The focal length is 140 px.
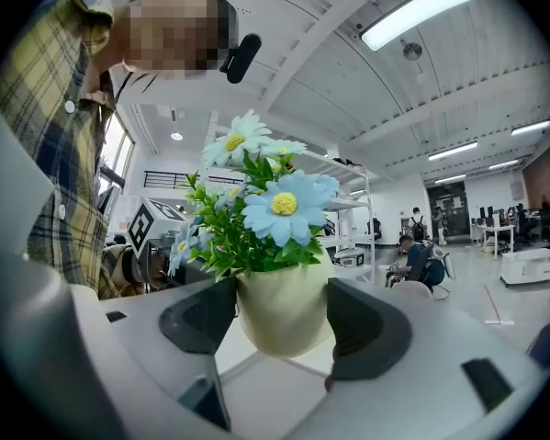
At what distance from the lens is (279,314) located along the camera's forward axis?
8.0cm

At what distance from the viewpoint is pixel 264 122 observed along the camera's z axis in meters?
1.246

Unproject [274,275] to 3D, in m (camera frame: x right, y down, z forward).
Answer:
(-0.001, 0.033, 0.079)

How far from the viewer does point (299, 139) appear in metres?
1.687

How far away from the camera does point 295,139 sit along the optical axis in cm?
168.3

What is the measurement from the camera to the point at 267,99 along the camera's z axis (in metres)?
0.907

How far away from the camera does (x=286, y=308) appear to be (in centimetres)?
7.9

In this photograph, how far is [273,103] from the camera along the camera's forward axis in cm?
95.3

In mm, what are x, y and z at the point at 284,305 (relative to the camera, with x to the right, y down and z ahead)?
(5, 53, 79)

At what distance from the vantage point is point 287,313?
0.080 m

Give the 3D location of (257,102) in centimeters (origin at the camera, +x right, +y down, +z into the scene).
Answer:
(-15.3, -97.4, 92.7)

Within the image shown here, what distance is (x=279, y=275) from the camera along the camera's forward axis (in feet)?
0.260
